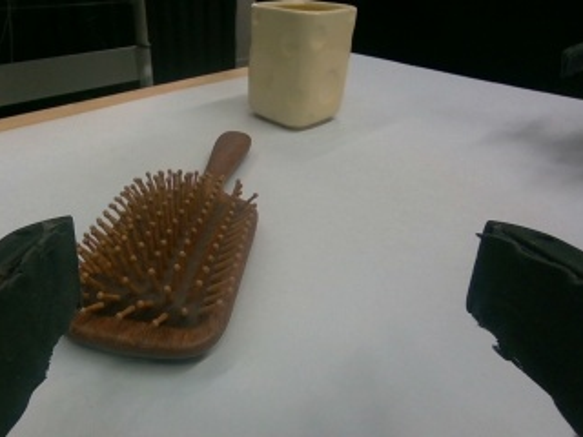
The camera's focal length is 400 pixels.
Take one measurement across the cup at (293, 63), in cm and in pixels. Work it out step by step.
Physical size ≈ 9.7 cm
Edges: (250, 61), (346, 67)
Size in pixels = √((346 - 250)² + (67 - 61)²) = 96 px
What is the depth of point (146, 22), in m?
1.937
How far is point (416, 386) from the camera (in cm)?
17.0
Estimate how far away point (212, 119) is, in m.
0.427
